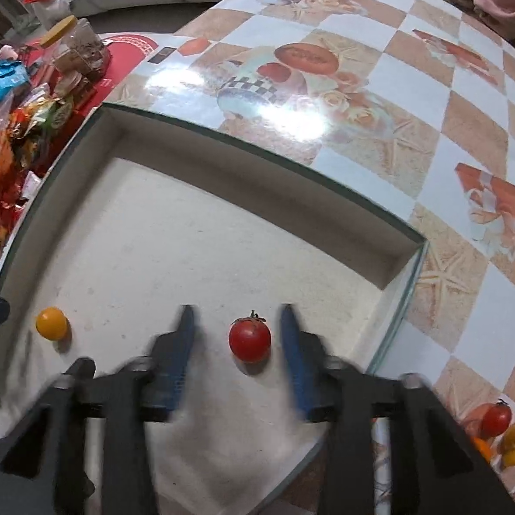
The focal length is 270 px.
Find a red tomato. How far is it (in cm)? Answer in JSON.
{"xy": [250, 339], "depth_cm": 11.4}
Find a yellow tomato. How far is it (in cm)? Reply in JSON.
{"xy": [51, 323], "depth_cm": 12.9}
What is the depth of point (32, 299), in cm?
16.1
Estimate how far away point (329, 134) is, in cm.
15.1
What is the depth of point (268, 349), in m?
0.120
